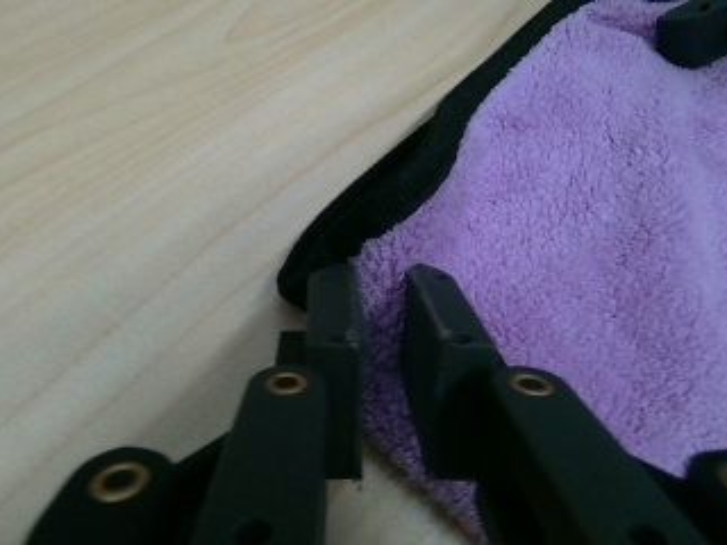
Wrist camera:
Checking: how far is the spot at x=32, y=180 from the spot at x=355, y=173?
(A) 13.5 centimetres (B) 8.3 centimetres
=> (B)
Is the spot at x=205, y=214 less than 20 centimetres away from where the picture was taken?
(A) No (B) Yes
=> (B)
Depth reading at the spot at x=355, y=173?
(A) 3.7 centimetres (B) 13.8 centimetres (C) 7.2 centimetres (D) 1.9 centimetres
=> (B)
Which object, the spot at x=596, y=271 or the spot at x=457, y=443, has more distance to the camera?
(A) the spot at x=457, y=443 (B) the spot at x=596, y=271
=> (B)
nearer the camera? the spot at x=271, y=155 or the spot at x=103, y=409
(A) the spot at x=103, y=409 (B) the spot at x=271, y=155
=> (A)
